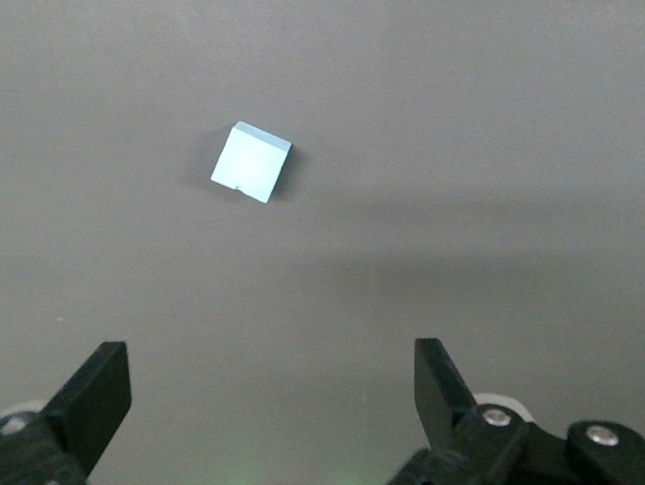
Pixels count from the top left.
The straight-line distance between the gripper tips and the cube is 34 cm.
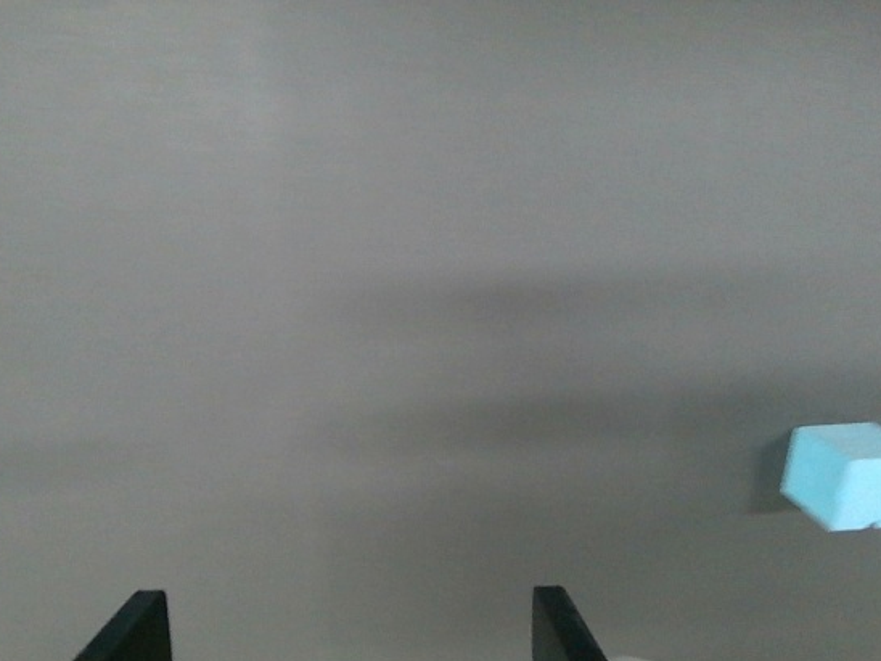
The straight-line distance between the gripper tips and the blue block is 43 cm.
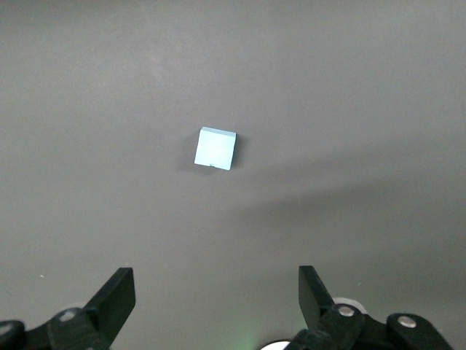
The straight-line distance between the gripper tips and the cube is 33 cm.
